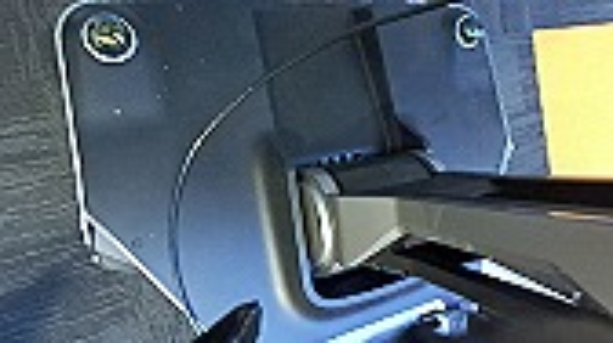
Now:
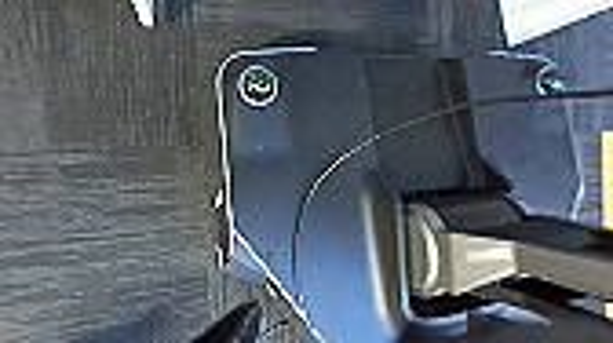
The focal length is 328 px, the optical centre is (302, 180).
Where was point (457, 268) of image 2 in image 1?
[347, 236]
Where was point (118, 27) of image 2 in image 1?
out of view
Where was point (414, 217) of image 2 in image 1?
[307, 184]
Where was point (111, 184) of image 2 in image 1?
out of view
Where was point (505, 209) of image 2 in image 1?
[414, 168]
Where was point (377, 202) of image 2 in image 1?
[271, 171]
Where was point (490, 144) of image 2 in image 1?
[407, 101]
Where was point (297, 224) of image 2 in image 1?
[172, 203]
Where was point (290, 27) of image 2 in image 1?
out of view
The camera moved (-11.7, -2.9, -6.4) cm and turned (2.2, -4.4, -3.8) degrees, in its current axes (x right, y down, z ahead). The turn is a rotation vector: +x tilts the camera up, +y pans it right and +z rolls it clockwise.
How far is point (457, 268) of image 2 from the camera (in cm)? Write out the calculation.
Match in image 1: (347, 236)
Lens distortion: small
With the camera's turn undone = (347, 236) rotated by (-2.2, 4.4, 3.8) degrees = (369, 254)
Parallax in x = 369 - 457 = -88 px
Pixels from centre = 369 - 302 = 67 px
Depth = (focal length * move right - pixels from centre * move ahead) / parallax = (328 * (-11.7) - 67 * (-6.4)) / (-88) = (-3837.6 - (-428.8)) / (-88) = -3408.8 / (-88) = 38.7 cm
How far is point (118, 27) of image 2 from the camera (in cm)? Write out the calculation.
Match in image 1: out of view, so can't triangulate
Depth by eye ≈ 65.0 cm
